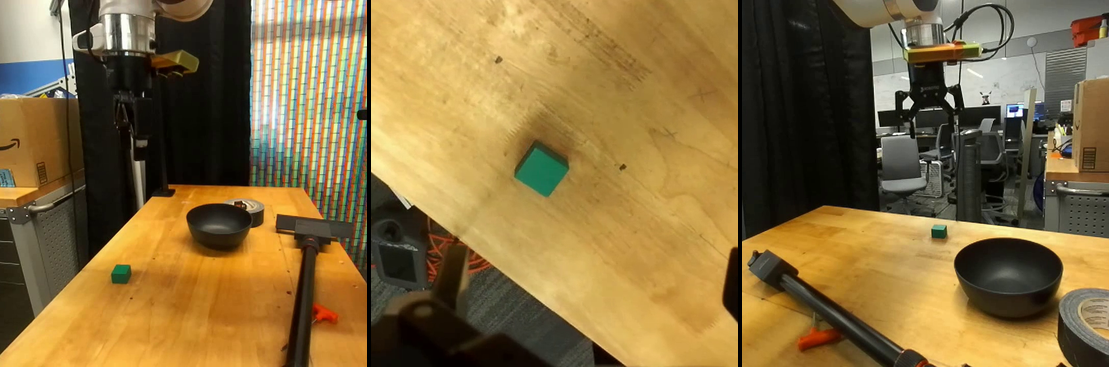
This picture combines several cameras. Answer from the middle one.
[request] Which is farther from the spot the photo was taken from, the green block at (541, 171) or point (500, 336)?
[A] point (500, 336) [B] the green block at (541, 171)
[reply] B
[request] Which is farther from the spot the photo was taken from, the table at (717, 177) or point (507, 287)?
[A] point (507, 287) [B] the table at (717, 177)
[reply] A
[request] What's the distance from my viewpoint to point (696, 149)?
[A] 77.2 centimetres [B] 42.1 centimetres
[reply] B
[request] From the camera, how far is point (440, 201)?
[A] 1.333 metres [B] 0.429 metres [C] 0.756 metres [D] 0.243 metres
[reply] B
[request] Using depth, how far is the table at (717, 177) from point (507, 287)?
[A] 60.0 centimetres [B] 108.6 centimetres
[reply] B
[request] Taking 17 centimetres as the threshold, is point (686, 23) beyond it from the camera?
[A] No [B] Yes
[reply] B
